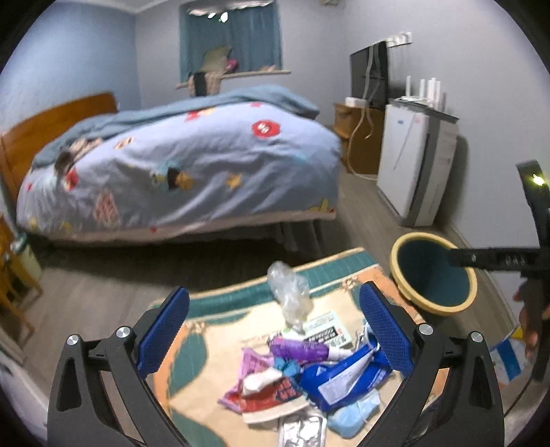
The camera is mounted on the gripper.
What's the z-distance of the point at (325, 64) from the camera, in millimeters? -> 2211 millimeters
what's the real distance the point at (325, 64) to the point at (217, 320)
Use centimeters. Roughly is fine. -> 313 centimeters
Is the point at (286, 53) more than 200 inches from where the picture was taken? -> no
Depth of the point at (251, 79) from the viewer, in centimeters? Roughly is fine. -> 242 centimeters
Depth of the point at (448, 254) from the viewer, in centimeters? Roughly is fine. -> 16 centimeters
